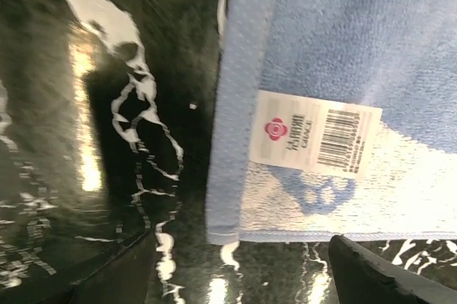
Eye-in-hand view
Give the distance from the end effector fingertips to the white paper tag.
~0.058 metres
In this image, is the light blue towel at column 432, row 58 less than 0.2 metres from the tips of the fingers? Reply YES or NO.
YES
